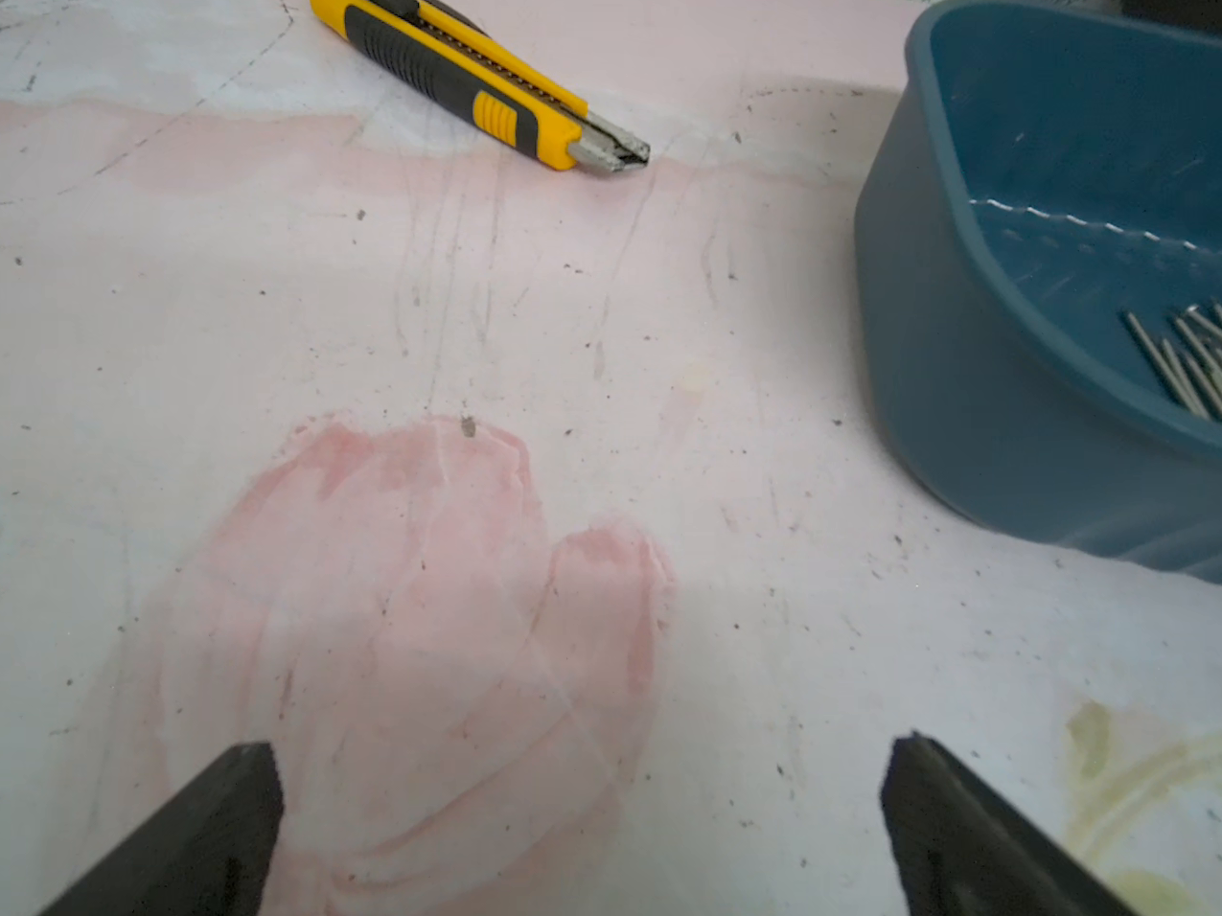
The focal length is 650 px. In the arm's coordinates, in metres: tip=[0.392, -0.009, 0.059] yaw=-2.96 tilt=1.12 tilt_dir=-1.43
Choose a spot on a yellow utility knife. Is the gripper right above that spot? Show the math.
Yellow utility knife: at (471, 66)
Spot straight below the gripper: (561, 821)
Gap right in the picture ≈ -0.039 m
Gap up in the picture ≈ 0.217 m
Picture right, in the arm's axes = (cos(yaw), sin(yaw)) = (cos(-2.96), sin(-2.96)) = (-0.984, -0.181)
Picture up, in the arm's axes = (-sin(yaw), cos(yaw)) = (0.181, -0.984)
Move = gap right · picture right + gap up · picture up = -0.039 · (-0.984, -0.181) + 0.217 · (0.181, -0.984) = (0.078, -0.206) m
Target = tip + move = (0.392, -0.009) + (0.078, -0.206) = (0.470, -0.215) m
Distance to move = √(0.078² + (-0.206)²) = 0.220 m
Lined up (within 0.02 m)? 0.220 ≥ 0.02, so no
